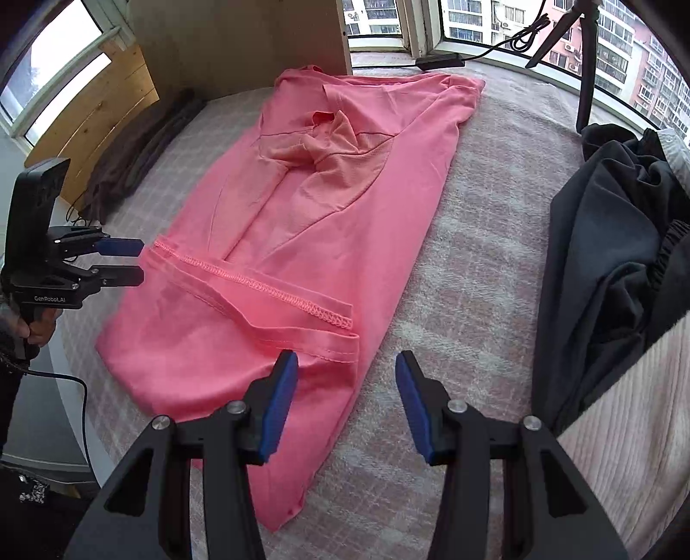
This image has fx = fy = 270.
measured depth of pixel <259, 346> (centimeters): 17
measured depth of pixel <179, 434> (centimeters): 7
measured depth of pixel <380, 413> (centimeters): 14
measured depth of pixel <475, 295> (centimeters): 15
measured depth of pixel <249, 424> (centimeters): 7
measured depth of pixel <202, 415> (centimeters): 15
